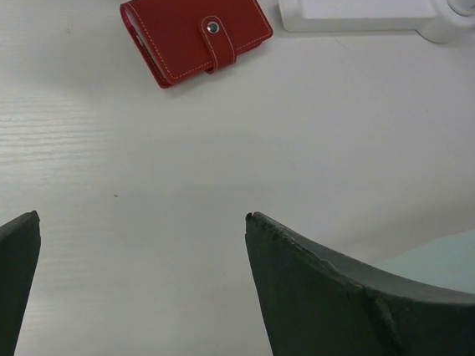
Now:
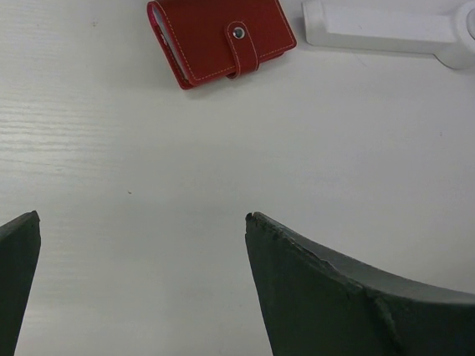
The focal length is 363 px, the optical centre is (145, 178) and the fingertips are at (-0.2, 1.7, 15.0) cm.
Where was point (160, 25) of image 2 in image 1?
[134, 26]
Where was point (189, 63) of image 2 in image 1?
[165, 62]
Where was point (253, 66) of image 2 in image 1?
[231, 59]
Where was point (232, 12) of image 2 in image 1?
[205, 7]
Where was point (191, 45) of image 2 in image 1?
[165, 44]
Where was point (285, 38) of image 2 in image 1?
[261, 28]
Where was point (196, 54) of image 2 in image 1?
[172, 52]
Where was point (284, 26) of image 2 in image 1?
[259, 16]
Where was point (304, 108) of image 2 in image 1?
[287, 96]
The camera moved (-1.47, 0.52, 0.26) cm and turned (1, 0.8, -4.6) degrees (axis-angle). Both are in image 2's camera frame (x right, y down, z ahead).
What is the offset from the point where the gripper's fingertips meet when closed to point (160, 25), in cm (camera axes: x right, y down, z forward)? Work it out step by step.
In image 1: (134, 26)
Lens distortion: small
With the camera's turn undone = (134, 26) rotated by (-1, -0.8, 4.6) degrees = (141, 33)
Shift in x = 141 - 160 = -19 px
Pixels from centre = 141 - 145 = -4 px
Depth = (focal length * move right - pixels from centre * move ahead) / shift = (363 * (-1.47) - (-4) * 0.26) / (-19) = (-533.61 - (-1.04)) / (-19) = -532.57 / (-19) = 28.0 cm
Right of the camera = (x - centre x) * depth / focal length = (160 - 145) * 28.0 / 363 = 1.2 cm
Down from the camera = (y - centre y) * depth / focal length = (25 - 178) * 28.0 / 363 = -11.8 cm
Offset = (right, down, depth) - fingertips = (1.2, -11.8, 28.0) - (-0.2, 1.7, 15.0) = (1.4, -13.5, 13.0) cm
Between the fingers? no
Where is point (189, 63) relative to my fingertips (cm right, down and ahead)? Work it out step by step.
In image 1: (165, 62)
Lens distortion: small
With the camera's turn undone = (165, 62) rotated by (-1, -0.8, 4.6) degrees = (169, 71)
Shift in x = 169 - 189 = -20 px
Pixels from centre = 169 - 145 = 24 px
Depth = (focal length * move right - pixels from centre * move ahead) / shift = (363 * (-1.47) - 24 * 0.26) / (-20) = (-533.61 - 6.24) / (-20) = -539.85 / (-20) = 27.0 cm
Right of the camera = (x - centre x) * depth / focal length = (189 - 145) * 27.0 / 363 = 3.3 cm
Down from the camera = (y - centre y) * depth / focal length = (63 - 178) * 27.0 / 363 = -8.6 cm
Offset = (right, down, depth) - fingertips = (3.3, -8.6, 27.0) - (-0.2, 1.7, 15.0) = (3.5, -10.3, 12.0) cm
Between the fingers? no
